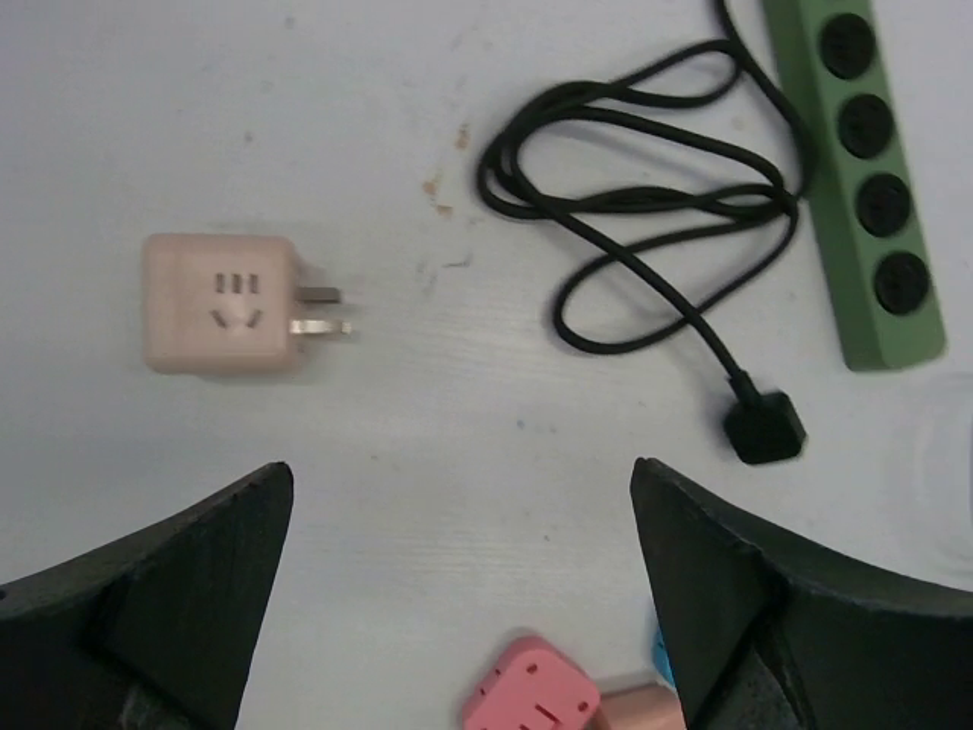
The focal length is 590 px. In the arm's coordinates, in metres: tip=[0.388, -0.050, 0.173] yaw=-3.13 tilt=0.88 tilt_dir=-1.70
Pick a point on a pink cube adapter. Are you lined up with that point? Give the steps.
Pink cube adapter: pixel (221, 304)
Spot straight below the gripper: (422, 423)
Error right in the picture ≈ -0.083 m
Error up in the picture ≈ 0.051 m
Picture right, in the arm's axes = (cos(yaw), sin(yaw)) = (cos(-3.13), sin(-3.13)) = (-1.000, -0.012)
Picture up, in the arm's axes = (-sin(yaw), cos(yaw)) = (0.012, -1.000)
Move = error right × picture right + error up × picture up = -0.083 × (-1.000, -0.012) + 0.051 × (0.012, -1.000) = (0.084, -0.050) m
New position = tip + move = (0.388, -0.050) + (0.084, -0.050) = (0.472, -0.100) m
Length of the move = √(0.084² + (-0.050)²) = 0.098 m
Lined up (within 0.02 m)? 0.098 ≥ 0.02, so no
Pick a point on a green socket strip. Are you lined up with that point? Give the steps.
Green socket strip: pixel (859, 183)
Spot straight below the gripper: (422, 423)
Error right in the picture ≈ 0.238 m
Error up in the picture ≈ 0.132 m
Picture right, in the arm's axes = (cos(yaw), sin(yaw)) = (cos(-3.13), sin(-3.13)) = (-1.000, -0.012)
Picture up, in the arm's axes = (-sin(yaw), cos(yaw)) = (0.012, -1.000)
Move = error right × picture right + error up × picture up = 0.238 × (-1.000, -0.012) + 0.132 × (0.012, -1.000) = (-0.236, -0.135) m
New position = tip + move = (0.388, -0.050) + (-0.236, -0.135) = (0.152, -0.185) m
Length of the move = √((-0.236)² + (-0.135)²) = 0.272 m
Lined up (within 0.02 m)? 0.272 ≥ 0.02, so no
